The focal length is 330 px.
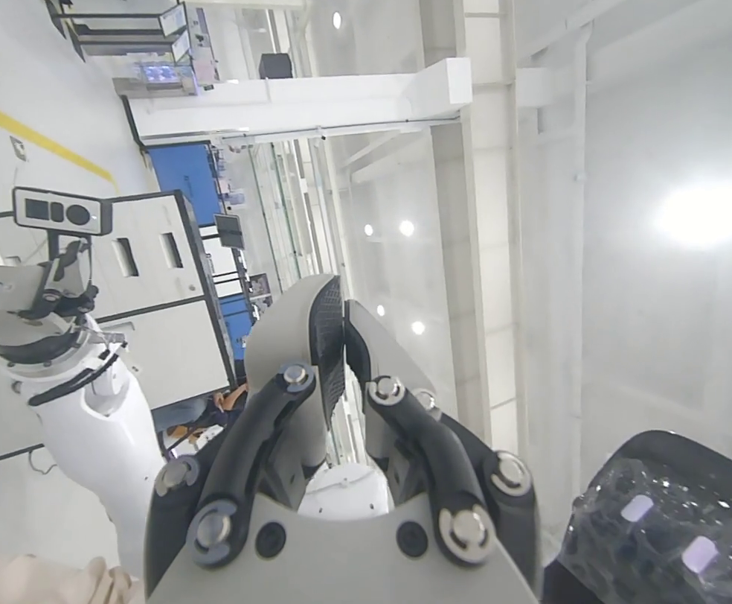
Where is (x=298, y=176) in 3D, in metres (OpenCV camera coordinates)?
(-0.893, -1.637, 4.106)

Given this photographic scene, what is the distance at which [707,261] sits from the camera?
2029 mm

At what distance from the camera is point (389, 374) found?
98 millimetres

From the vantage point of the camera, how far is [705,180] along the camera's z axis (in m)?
1.93

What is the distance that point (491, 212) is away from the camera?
2.88 metres

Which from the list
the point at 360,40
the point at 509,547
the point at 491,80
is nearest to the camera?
the point at 509,547

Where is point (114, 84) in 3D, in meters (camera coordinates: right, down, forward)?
(-1.959, -1.692, 2.268)

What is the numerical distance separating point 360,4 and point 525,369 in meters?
3.85

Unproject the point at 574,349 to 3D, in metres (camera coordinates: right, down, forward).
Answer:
(1.638, 0.362, 2.843)

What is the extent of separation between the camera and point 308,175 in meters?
4.19

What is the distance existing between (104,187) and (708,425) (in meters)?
3.99

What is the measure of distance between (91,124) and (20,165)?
0.98 m

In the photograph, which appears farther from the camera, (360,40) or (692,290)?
(360,40)

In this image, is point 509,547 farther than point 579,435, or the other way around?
point 579,435

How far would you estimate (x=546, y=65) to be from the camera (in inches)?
96.33

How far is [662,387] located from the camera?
241.4cm

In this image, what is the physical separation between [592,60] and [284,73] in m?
2.31

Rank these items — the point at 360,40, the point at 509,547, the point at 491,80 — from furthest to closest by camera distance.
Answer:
1. the point at 360,40
2. the point at 491,80
3. the point at 509,547

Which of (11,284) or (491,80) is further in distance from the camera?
(491,80)

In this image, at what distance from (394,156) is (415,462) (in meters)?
3.69

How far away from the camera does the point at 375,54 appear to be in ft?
10.11

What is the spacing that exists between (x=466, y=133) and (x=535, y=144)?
530 mm

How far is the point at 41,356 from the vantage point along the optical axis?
0.27 meters
